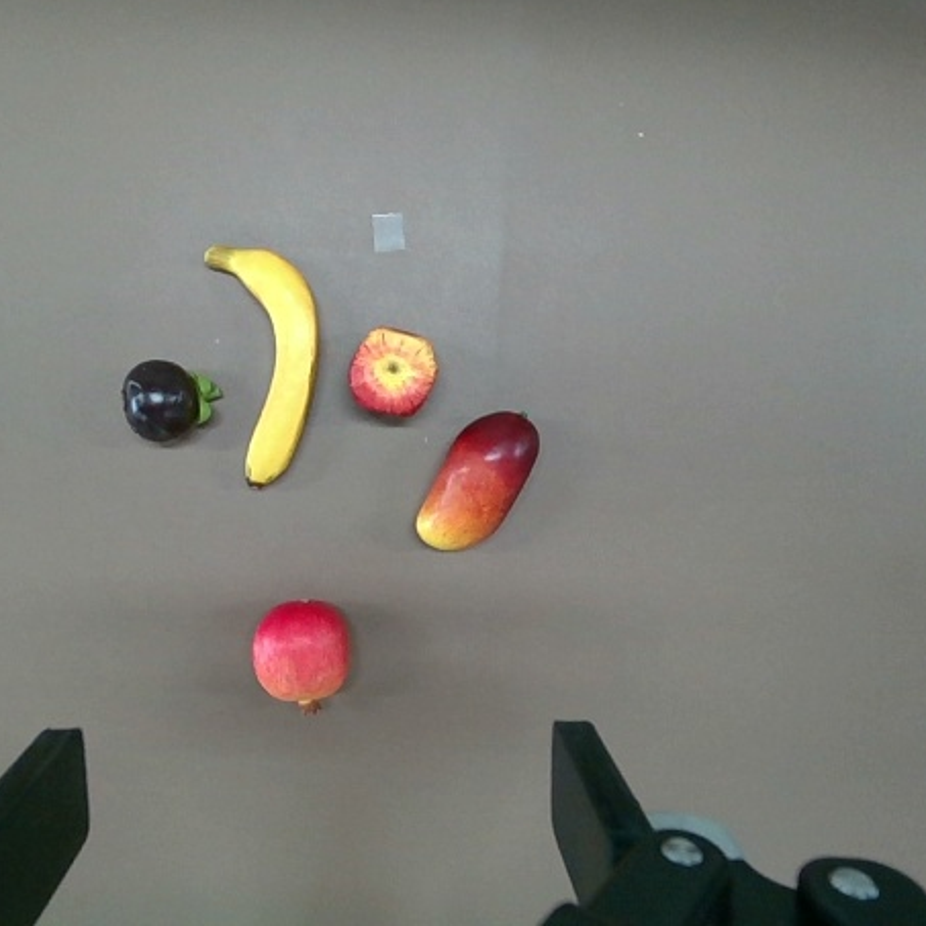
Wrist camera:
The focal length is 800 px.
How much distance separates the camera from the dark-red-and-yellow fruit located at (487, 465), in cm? I'd estimate 59.0 centimeters.
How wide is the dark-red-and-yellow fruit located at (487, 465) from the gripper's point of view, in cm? My estimate is 6.1 centimeters.
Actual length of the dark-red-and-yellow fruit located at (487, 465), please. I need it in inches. It measures roughly 4.5 inches.
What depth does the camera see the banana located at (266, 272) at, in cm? It's about 60.8 centimeters away.
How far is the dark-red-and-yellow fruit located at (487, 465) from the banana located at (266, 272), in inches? Straight line: 8.8 inches.
